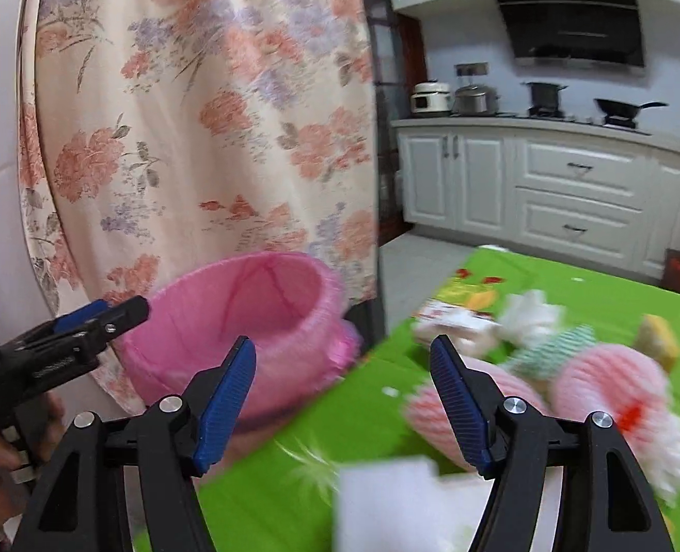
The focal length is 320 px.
the spot at pixel (467, 22) or the spot at pixel (331, 417) farther away = the spot at pixel (467, 22)
the spot at pixel (97, 282) range from camera = 35 cm
more remote of the spot at pixel (443, 118) and the spot at pixel (188, 232) = the spot at pixel (443, 118)
the spot at pixel (413, 3)–the spot at pixel (331, 417) distance = 231 cm
the spot at pixel (413, 3) depth value = 147 cm
the spot at pixel (568, 113) distance from viewpoint = 141 cm
